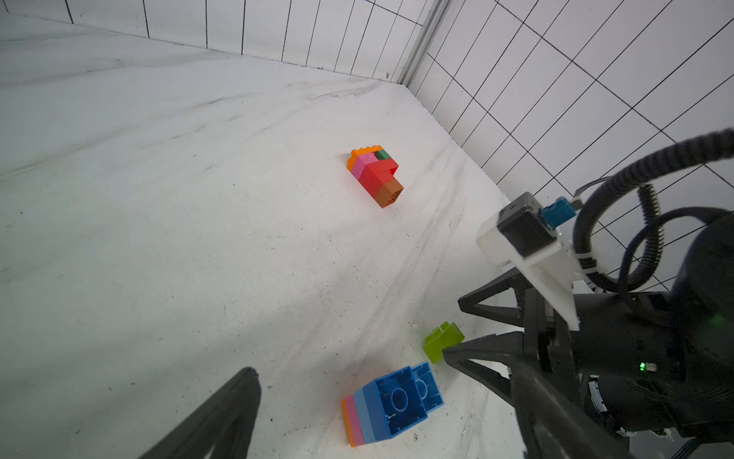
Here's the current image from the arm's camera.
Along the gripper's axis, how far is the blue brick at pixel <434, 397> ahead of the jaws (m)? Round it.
About 0.06 metres

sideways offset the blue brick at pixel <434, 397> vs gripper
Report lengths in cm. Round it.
4 centimetres right

